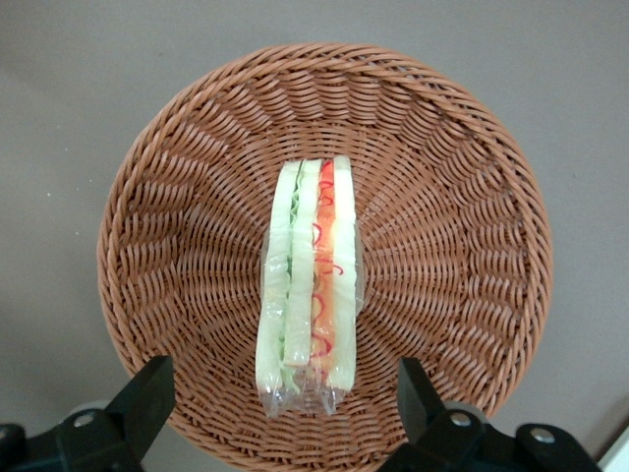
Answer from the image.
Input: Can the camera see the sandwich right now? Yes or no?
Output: yes
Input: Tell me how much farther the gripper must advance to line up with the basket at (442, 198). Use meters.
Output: 0.125 m
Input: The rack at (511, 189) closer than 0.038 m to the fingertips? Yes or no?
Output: rack not found
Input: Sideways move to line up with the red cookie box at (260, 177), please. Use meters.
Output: not in this picture
